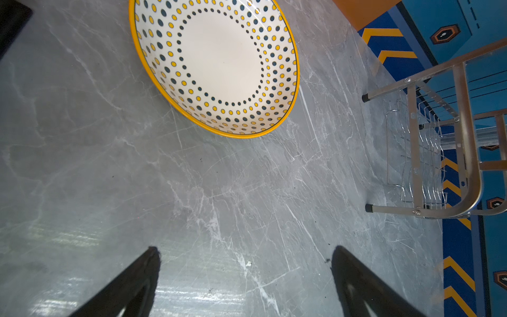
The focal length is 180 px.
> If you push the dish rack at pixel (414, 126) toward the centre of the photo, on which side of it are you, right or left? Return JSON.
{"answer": "right"}
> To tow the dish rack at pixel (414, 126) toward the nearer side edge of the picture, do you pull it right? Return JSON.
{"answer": "yes"}
